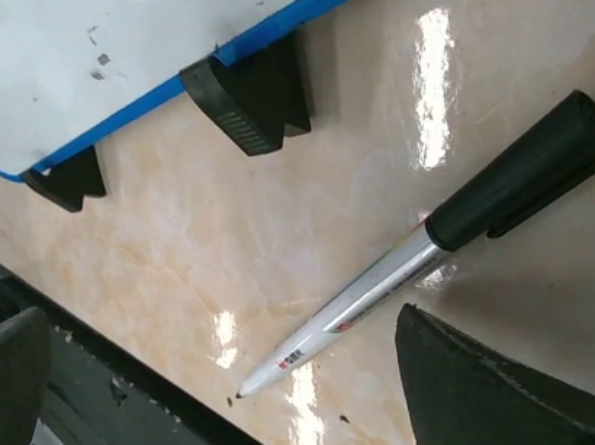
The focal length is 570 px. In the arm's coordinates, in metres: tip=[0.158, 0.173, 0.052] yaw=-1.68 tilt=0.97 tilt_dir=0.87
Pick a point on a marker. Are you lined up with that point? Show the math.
Marker: at (568, 145)
Spot straight below the gripper: (349, 268)
Gap right in the picture ≈ 0.060 m
Gap up in the picture ≈ 0.052 m
Picture right, in the arm's axes = (cos(yaw), sin(yaw)) = (cos(-1.68), sin(-1.68)) = (-0.109, -0.994)
Picture up, in the arm's axes = (-sin(yaw), cos(yaw)) = (0.994, -0.109)
Move = gap right · picture right + gap up · picture up = 0.060 · (-0.109, -0.994) + 0.052 · (0.994, -0.109) = (0.045, -0.065) m
Target = tip + move = (0.158, 0.173) + (0.045, -0.065) = (0.203, 0.108) m
Distance to move = √(0.045² + (-0.065)²) = 0.079 m
Lined up (within 0.02 m)? 0.079 ≥ 0.02, so no
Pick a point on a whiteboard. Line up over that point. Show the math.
Whiteboard: at (32, 19)
Spot straight below the gripper: (349, 268)
Gap right in the picture ≈ -0.093 m
Gap up in the picture ≈ 0.071 m
Picture right, in the arm's axes = (cos(yaw), sin(yaw)) = (cos(-1.68), sin(-1.68)) = (-0.109, -0.994)
Picture up, in the arm's axes = (-sin(yaw), cos(yaw)) = (0.994, -0.109)
Move = gap right · picture right + gap up · picture up = -0.093 · (-0.109, -0.994) + 0.071 · (0.994, -0.109) = (0.081, 0.085) m
Target = tip + move = (0.158, 0.173) + (0.081, 0.085) = (0.239, 0.258) m
Distance to move = √(0.081² + 0.085²) = 0.117 m
Lined up before moving (within 0.02 m)? 0.117 ≥ 0.02, so no
